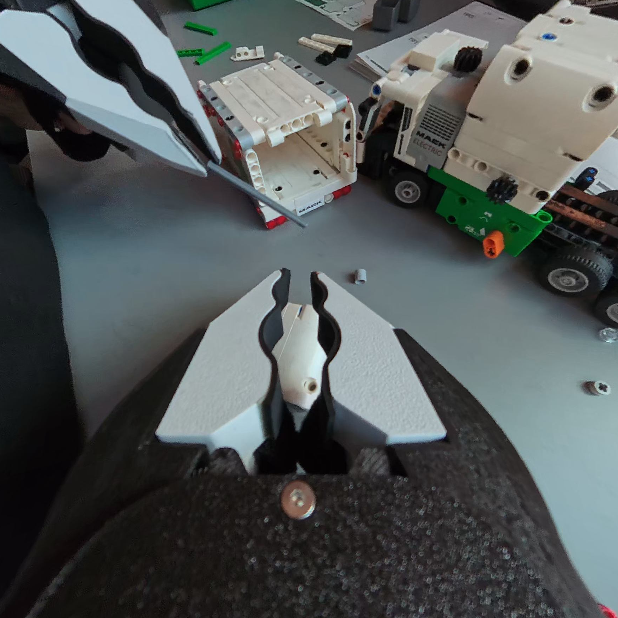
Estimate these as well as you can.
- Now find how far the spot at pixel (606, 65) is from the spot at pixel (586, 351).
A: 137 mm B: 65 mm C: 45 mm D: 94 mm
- A
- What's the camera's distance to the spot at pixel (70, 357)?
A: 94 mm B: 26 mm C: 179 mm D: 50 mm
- C
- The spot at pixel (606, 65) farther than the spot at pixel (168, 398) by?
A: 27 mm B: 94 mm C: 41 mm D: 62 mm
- C
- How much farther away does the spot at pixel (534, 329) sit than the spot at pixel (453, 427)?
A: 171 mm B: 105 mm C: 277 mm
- B
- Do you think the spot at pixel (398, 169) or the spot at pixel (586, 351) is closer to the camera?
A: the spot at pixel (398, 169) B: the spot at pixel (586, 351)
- B
